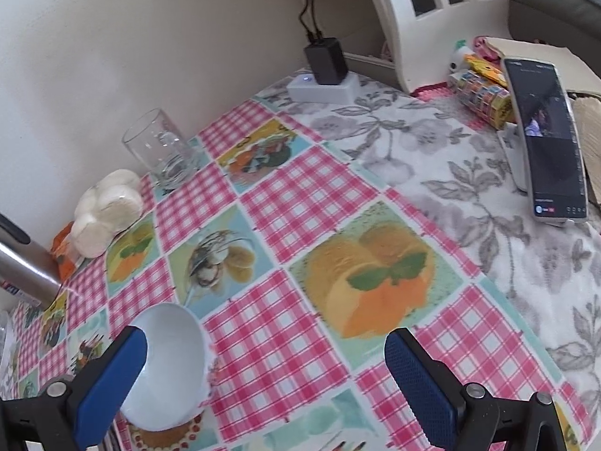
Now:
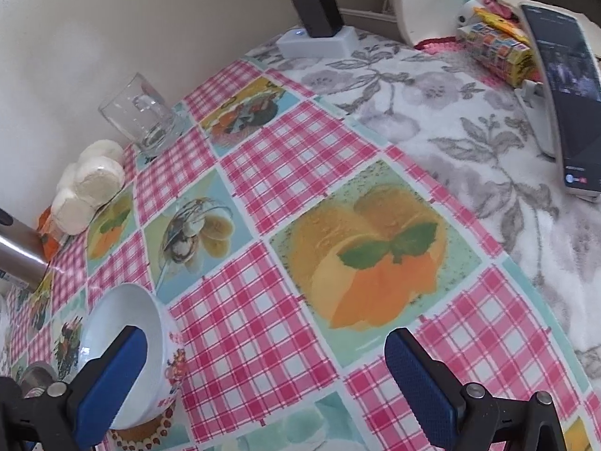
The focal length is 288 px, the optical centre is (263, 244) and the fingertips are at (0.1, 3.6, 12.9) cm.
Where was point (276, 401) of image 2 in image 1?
[299, 400]
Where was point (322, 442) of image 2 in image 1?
[338, 432]
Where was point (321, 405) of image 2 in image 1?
[337, 401]
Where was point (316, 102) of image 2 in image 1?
[325, 147]
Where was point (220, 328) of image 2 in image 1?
[246, 343]
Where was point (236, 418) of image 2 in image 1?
[263, 417]
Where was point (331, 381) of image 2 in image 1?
[344, 381]
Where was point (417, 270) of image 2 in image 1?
[411, 290]
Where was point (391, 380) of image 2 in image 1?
[391, 377]
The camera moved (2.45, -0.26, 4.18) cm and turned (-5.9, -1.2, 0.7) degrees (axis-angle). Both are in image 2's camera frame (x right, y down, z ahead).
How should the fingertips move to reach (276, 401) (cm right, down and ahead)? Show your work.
In image 1: (299, 400)
Lens distortion: too large to triangulate
Depth ≈ 16.6 cm
Right of the camera ≈ 0.9 cm
Down from the camera ≈ 10.2 cm
Offset = (right, down, depth) - fingertips = (0.9, 10.2, 16.6) - (0.1, 3.6, 12.9) = (0.8, 6.6, 3.7) cm
Would the fingertips close on that exact spot? no
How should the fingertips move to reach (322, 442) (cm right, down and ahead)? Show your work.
In image 1: (338, 432)
Lens distortion: noticeable, but triangulation still works here
Corrected for the turn = (338, 432) rotated by (5.9, 1.2, -0.7) degrees = (342, 392)
Parallax in y = 392 - 442 = -50 px
Pixels from centre = 392 - 244 = 148 px
Depth = (focal length · move down - pixels from centre · move ahead) / parallax = (288 · (-0.26) - 148 · 4.18) / (-50) = (-74.88 - 618.64) / (-50) = -693.52 / (-50) = 13.9 cm
Right of the camera ≈ 3.5 cm
Down from the camera ≈ 11.8 cm
Offset = (right, down, depth) - fingertips = (3.5, 11.8, 13.9) - (0.1, 3.6, 12.9) = (3.4, 8.2, 1.0) cm
Would the fingertips close on that exact spot? no
